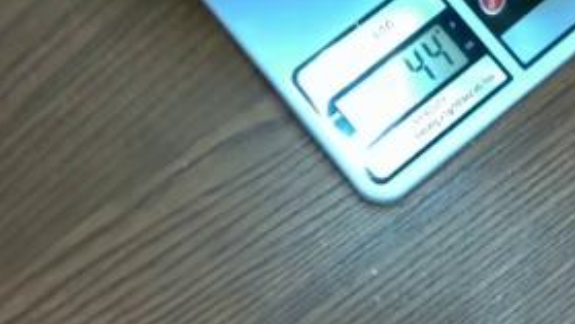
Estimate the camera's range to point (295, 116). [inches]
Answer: 10.9 inches
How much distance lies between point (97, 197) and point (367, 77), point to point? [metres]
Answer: 0.118 metres
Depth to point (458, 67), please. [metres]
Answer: 0.252 metres
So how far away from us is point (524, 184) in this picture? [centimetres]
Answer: 25.4 centimetres
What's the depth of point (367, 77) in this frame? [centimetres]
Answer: 25.5 centimetres
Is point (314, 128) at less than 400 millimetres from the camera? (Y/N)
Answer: Y
